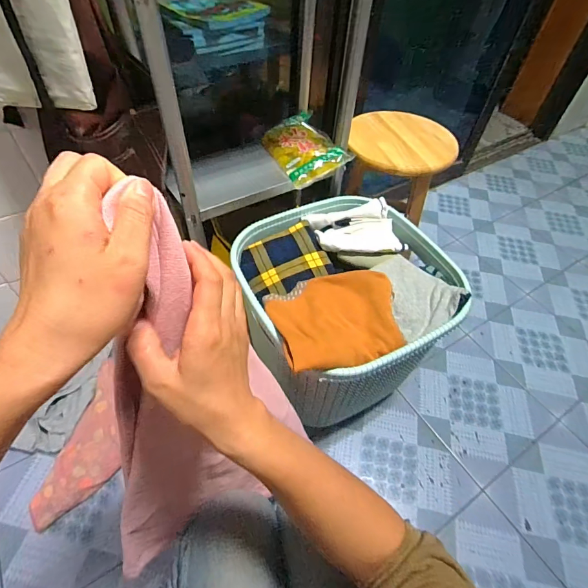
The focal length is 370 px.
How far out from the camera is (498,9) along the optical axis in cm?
115.6

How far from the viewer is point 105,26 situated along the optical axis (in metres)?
0.538

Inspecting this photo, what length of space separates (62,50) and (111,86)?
0.114 metres

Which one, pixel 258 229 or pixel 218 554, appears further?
pixel 258 229

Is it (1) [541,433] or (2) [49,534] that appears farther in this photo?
(1) [541,433]

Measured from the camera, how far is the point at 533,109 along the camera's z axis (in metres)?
1.716

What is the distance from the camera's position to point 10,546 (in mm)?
712

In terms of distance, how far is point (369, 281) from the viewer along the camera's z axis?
2.200 feet

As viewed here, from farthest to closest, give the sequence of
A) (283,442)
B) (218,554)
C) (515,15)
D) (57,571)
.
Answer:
(515,15) → (57,571) → (218,554) → (283,442)

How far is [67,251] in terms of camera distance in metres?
0.186

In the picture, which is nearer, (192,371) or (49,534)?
(192,371)

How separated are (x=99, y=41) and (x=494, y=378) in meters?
1.120

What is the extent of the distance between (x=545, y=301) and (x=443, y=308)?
28.68 inches

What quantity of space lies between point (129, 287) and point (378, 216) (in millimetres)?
709

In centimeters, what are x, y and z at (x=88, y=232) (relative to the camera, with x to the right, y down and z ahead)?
(-10.6, -3.2, 18.9)

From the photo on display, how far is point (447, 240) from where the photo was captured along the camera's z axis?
129.9 centimetres

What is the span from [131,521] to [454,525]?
2.240 ft

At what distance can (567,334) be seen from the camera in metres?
1.102

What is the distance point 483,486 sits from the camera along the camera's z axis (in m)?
0.825

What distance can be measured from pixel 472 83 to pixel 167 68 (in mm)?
1201

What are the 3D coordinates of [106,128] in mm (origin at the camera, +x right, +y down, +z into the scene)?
(-304, -268, 592)

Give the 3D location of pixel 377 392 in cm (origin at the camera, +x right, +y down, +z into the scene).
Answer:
(20.9, 24.7, 91.5)

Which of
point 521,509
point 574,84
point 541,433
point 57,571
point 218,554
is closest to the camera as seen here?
point 218,554
